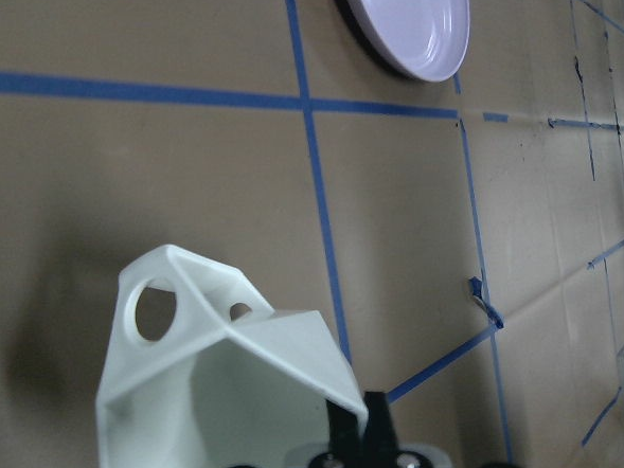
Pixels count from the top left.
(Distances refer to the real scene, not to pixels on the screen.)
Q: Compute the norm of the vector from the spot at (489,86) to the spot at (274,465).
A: They're about 53 cm apart.
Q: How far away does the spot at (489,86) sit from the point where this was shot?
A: The spot at (489,86) sits about 59 cm away.
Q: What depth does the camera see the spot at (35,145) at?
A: Roughly 23 cm from the viewpoint.
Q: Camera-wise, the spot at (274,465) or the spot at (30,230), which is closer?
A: The spot at (274,465), it seems.
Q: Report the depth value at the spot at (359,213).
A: Roughly 39 cm from the viewpoint.
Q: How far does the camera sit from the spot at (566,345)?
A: Estimated at 70 cm.
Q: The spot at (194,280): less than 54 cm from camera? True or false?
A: True
